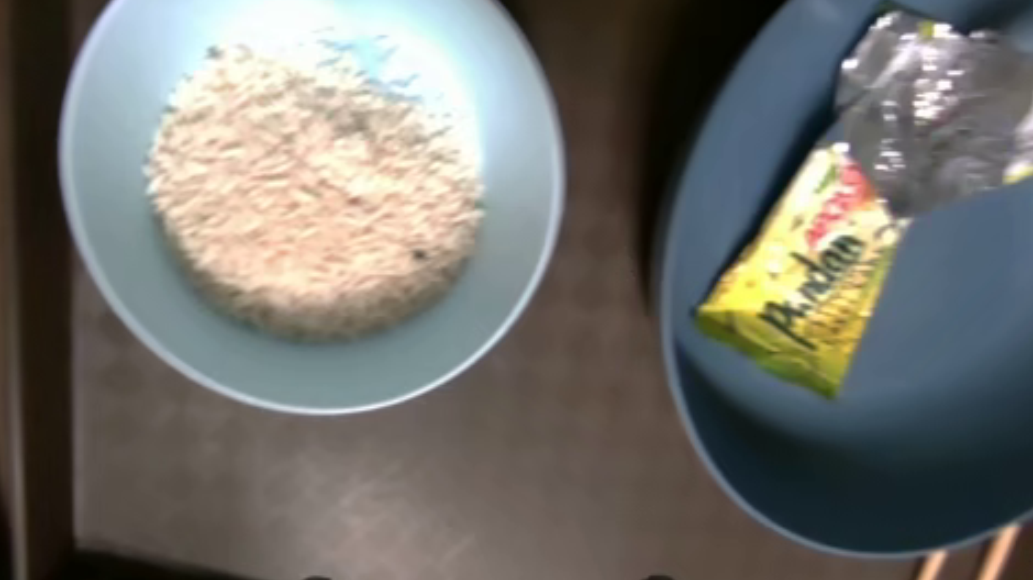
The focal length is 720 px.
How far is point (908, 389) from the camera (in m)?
0.28
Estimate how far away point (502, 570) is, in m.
0.27
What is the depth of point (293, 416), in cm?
24.0
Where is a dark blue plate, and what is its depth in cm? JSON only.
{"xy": [1014, 367], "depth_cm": 26.7}
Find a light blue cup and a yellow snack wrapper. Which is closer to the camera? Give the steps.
Light blue cup: at (190, 7), depth: about 17.8 cm
Yellow snack wrapper: at (790, 304), depth: about 24.8 cm
Depths: 17.8 < 24.8
Closer to the camera: light blue cup
